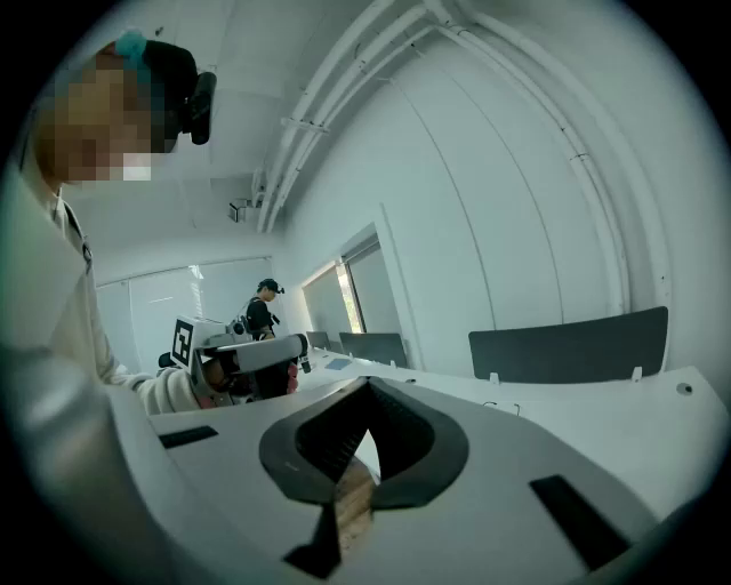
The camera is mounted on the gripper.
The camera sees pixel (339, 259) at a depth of 1867 millimeters.
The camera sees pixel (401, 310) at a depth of 1106 millimeters.
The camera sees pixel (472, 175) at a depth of 651 millimeters.
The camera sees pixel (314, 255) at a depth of 2064 millimeters.
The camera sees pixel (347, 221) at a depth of 1449 millimeters.
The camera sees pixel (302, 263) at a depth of 2432 millimeters.
